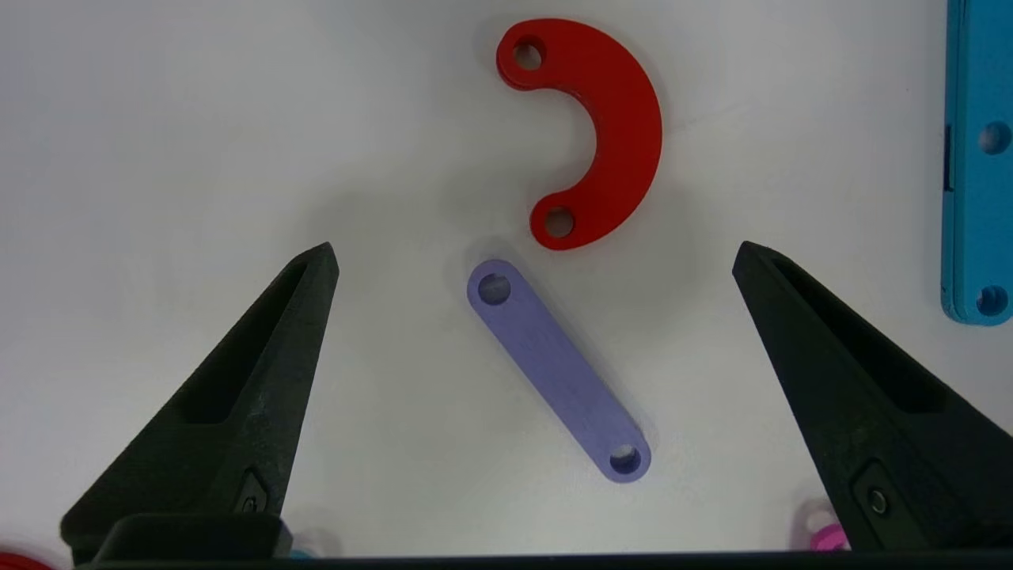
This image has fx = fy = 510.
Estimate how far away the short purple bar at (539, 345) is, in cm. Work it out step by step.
Physical size: about 8.8 cm
Opposite edges: (477, 265), (640, 477)
Apparent size = sqrt((640 - 477)^2 + (477 - 265)^2) = 267 px
Distance = focal length * physical size / apparent size = 510 * 8.8 / 267 = 16.8 cm
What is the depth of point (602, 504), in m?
0.176
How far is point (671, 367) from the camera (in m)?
0.170
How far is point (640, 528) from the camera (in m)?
0.177
